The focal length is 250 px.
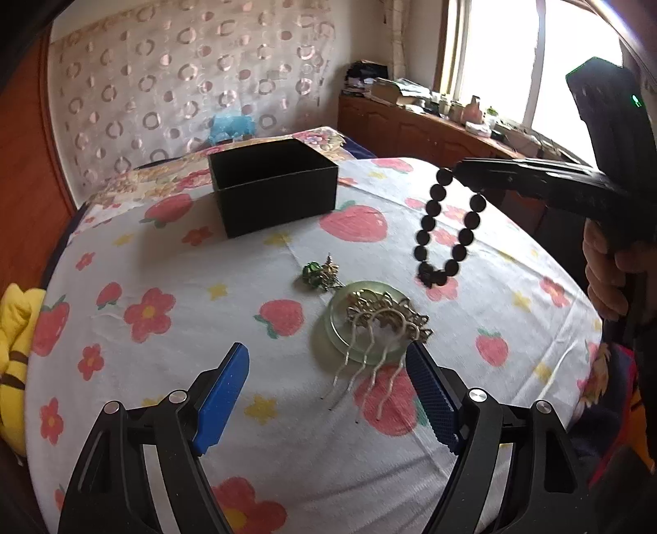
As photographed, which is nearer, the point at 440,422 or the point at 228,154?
the point at 440,422

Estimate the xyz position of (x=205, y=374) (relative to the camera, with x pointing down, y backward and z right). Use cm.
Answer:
(3.7, -8.4, -4.7)

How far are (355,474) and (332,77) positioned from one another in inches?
95.94

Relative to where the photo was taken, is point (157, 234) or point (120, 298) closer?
point (120, 298)

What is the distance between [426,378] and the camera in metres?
0.089

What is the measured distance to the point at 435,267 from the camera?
0.233 m

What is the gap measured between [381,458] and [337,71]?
245.9cm

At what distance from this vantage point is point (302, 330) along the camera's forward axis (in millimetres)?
178

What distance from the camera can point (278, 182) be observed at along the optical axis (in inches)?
8.90

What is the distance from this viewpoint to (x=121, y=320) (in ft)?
0.539

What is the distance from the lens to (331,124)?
2023 millimetres

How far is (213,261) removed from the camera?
22.0 centimetres

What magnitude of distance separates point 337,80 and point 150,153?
169.5 cm

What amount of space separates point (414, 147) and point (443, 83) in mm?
726

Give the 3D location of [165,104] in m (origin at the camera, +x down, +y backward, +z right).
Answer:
(-1.292, -1.242, -1.204)

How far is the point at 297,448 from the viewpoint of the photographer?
0.121m

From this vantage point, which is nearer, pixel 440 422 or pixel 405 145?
pixel 440 422

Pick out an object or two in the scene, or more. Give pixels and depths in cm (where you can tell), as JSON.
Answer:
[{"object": "metal hair comb", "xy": [389, 304], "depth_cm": 18.2}, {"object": "pale green jade bangle", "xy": [329, 329]}, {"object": "wooden cabinet", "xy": [431, 132], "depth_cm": 126.1}, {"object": "green-stone brooch", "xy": [318, 273], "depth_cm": 20.6}]
